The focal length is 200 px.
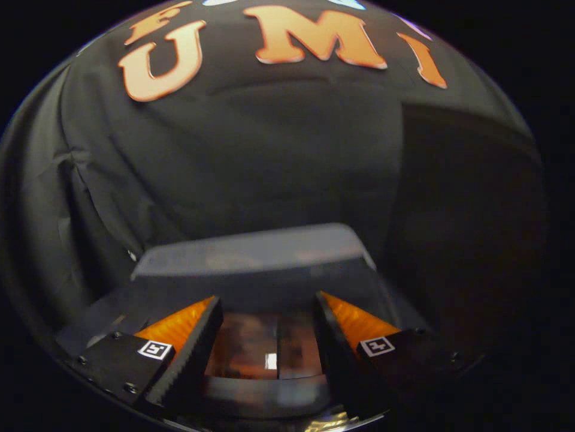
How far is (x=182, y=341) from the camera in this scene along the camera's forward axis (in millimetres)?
76

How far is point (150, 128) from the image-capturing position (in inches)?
15.15

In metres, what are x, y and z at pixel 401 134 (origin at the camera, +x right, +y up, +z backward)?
(0.315, 0.253, -0.425)

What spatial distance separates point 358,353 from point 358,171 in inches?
18.94

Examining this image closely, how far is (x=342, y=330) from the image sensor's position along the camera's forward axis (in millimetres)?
94

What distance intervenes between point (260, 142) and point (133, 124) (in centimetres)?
38.6

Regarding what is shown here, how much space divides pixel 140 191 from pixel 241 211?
13.25 inches

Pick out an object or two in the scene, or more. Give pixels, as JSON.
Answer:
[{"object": "dark grey boxy washing machine", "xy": [248, 264]}]

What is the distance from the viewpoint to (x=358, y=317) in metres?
0.108

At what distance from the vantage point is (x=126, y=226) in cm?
51.0

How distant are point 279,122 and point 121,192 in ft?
1.769

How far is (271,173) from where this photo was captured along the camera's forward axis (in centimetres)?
47.4

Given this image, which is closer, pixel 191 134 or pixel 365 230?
pixel 191 134

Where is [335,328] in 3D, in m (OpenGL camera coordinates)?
(0.031, -0.078, -0.099)

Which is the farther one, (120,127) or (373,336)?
(120,127)

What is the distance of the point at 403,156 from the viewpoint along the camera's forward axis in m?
0.447

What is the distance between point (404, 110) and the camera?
0.384 metres

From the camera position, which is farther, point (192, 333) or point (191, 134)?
point (191, 134)
